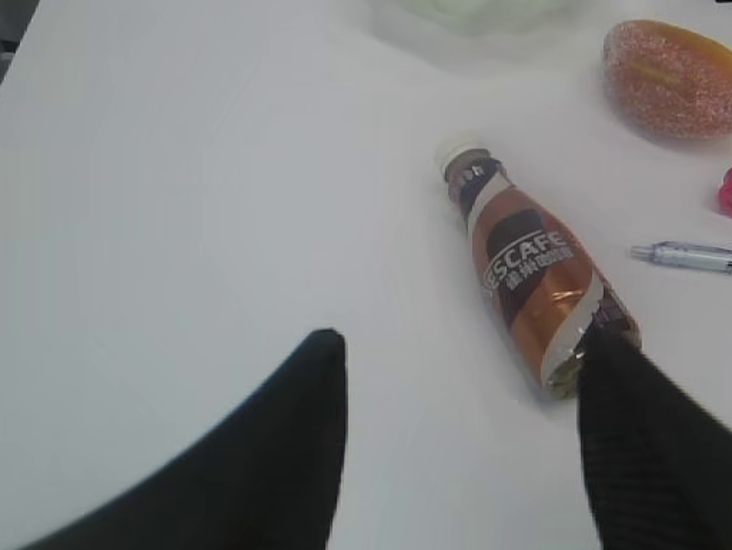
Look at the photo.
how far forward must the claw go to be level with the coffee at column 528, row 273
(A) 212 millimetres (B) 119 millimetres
A

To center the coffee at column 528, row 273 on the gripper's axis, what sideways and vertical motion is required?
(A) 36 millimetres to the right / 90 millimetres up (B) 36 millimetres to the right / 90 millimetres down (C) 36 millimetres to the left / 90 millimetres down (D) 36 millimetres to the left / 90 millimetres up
B

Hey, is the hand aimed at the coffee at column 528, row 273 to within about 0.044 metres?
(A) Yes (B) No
B

